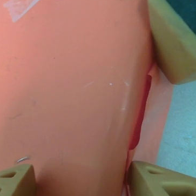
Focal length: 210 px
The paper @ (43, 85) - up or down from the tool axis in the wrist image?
up
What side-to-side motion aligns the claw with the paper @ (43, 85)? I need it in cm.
left 1.9
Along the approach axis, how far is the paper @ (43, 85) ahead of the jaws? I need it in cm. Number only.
2.8
